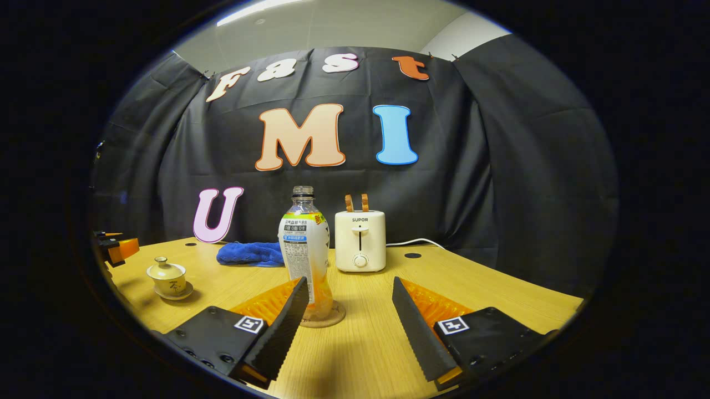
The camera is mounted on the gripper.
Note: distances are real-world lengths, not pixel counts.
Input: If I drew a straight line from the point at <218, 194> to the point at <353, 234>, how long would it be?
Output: ~75.4 cm
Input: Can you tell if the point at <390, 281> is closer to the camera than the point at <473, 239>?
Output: yes
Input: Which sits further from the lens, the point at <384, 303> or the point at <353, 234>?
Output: the point at <353, 234>
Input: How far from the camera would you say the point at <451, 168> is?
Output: ~62.5 cm
